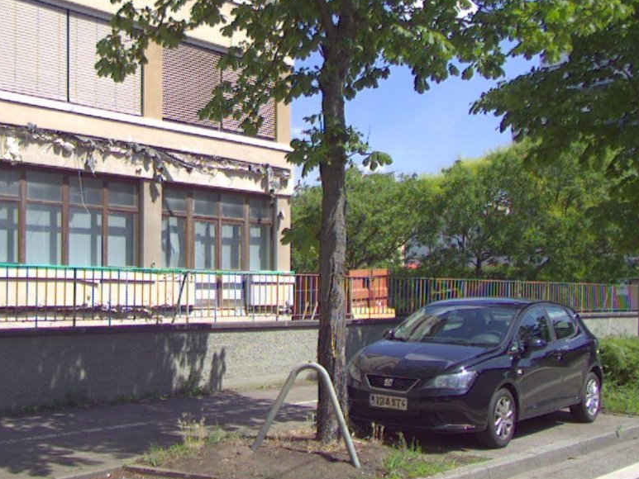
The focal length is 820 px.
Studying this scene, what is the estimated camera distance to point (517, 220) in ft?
129

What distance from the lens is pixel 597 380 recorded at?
421 inches

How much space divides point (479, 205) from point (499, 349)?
96.9ft

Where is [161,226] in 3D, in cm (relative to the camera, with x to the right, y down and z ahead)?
(-451, -38, 2327)

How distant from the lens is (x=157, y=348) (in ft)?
35.9

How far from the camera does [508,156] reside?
38.4 metres

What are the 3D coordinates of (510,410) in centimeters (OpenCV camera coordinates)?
(184, 165, 874)

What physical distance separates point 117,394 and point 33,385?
1.32m

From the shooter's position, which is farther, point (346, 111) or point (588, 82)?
point (588, 82)

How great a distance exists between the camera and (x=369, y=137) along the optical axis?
24.4 ft

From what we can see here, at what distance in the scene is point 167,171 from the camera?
2335cm

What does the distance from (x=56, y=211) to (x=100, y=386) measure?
11829 millimetres

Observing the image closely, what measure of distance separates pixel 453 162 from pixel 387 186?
352cm

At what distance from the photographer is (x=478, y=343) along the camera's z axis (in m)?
8.90

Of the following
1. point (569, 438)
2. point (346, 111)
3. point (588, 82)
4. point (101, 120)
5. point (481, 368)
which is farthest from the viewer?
point (101, 120)

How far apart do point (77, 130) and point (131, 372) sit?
39.0 feet

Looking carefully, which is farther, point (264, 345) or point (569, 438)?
point (264, 345)

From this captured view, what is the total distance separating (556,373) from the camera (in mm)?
9488

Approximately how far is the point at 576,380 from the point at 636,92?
20.5 ft

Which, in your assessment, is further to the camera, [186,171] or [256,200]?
[256,200]

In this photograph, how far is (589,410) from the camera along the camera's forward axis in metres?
10.5

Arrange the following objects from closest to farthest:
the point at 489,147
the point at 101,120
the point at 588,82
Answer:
1. the point at 588,82
2. the point at 101,120
3. the point at 489,147

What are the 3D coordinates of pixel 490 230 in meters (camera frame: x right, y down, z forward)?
(6.91, -0.34, 37.20)
